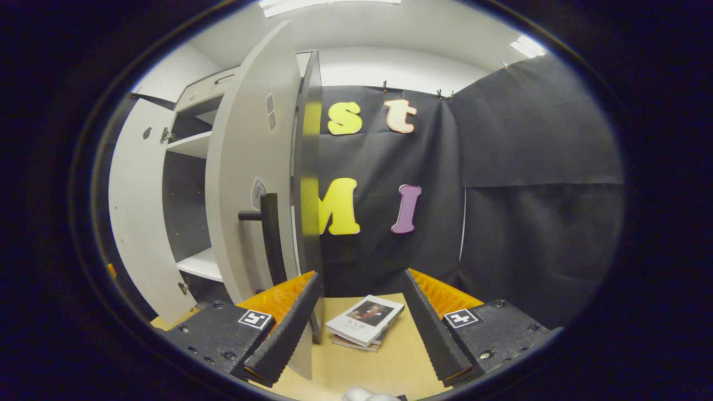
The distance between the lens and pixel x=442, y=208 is 903 mm.
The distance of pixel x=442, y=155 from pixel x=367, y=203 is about 525 mm.
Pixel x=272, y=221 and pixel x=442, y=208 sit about 934 mm from each other.
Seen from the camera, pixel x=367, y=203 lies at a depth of 905 mm.
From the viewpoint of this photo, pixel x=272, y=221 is 141 mm away.
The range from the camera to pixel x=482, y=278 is 732 mm.
